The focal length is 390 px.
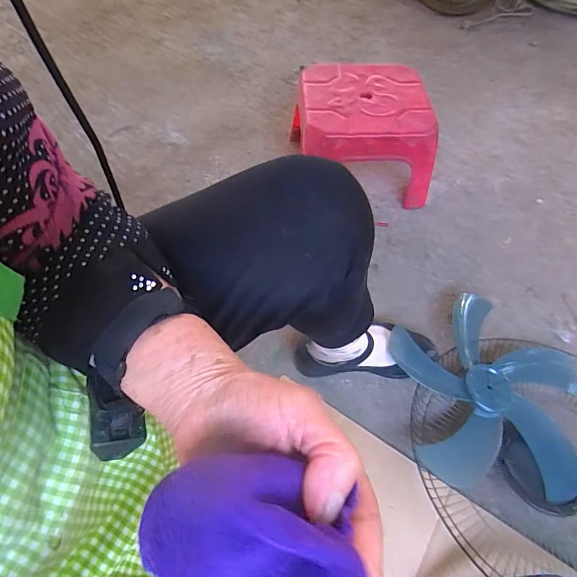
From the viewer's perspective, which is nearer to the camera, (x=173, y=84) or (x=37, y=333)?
(x=37, y=333)

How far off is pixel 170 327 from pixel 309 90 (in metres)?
0.773

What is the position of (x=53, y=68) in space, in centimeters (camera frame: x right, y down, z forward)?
(-12.4, -11.6, 20.3)

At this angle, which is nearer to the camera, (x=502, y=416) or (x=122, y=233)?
(x=122, y=233)

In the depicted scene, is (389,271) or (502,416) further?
(389,271)

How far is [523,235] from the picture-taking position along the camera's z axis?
84.4 centimetres

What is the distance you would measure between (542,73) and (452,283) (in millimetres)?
952

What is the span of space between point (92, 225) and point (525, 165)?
107.4 centimetres

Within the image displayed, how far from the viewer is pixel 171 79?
1.231m

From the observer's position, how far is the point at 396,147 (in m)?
0.771

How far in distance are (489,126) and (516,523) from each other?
0.998 meters

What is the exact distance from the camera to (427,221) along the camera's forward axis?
2.864 feet

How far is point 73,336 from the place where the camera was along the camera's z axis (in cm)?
25.9

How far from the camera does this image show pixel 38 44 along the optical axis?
0.620 ft

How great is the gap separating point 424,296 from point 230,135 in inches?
26.31

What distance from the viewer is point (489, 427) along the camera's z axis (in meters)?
0.592

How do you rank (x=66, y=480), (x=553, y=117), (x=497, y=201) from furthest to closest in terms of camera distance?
(x=553, y=117) > (x=497, y=201) > (x=66, y=480)

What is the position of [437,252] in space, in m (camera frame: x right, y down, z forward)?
(0.323, -0.078, 0.825)

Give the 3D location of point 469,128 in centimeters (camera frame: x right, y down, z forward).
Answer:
(51.6, -45.7, 107.6)

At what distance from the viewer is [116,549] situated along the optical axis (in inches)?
13.49

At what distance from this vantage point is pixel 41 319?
25.8 cm

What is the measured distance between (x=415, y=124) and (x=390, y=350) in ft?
1.495

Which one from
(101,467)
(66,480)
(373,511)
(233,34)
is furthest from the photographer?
(233,34)
